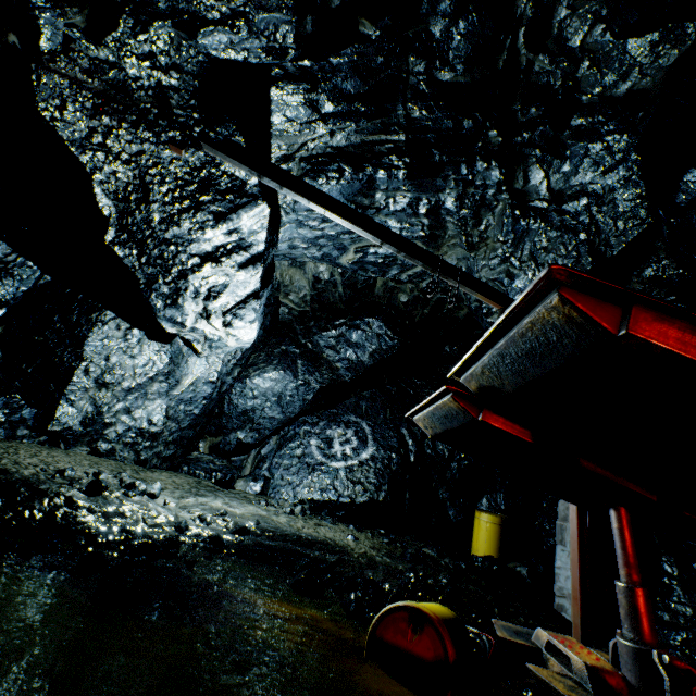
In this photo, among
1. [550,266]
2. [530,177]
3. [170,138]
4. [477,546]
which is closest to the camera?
[550,266]

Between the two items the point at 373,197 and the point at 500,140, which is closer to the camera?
the point at 500,140

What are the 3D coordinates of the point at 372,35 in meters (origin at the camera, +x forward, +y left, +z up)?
(3.16, -0.22, 2.84)

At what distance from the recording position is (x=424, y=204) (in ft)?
19.7

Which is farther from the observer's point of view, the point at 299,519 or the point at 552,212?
the point at 299,519

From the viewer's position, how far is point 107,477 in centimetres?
560

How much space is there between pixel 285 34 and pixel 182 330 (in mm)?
4632

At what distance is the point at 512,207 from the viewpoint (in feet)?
18.5

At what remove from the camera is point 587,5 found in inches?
147

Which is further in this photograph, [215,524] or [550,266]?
[215,524]

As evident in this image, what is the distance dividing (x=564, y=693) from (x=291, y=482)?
746cm

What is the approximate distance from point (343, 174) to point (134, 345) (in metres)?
5.53

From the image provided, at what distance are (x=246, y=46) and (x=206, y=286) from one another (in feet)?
10.9

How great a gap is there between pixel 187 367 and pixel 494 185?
771cm

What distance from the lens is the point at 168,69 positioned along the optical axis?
2934 millimetres

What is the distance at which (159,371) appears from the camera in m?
7.90

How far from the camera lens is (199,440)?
388 inches

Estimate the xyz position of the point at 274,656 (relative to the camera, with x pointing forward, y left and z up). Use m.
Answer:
(2.79, 0.59, -2.47)

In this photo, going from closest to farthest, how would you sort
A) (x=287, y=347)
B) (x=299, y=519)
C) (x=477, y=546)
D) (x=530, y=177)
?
(x=530, y=177)
(x=299, y=519)
(x=477, y=546)
(x=287, y=347)

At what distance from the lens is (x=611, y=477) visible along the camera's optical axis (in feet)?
9.51

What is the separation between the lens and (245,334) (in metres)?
6.91

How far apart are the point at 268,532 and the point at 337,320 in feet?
22.2

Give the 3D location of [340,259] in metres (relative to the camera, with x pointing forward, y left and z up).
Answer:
(7.82, 0.16, 1.99)
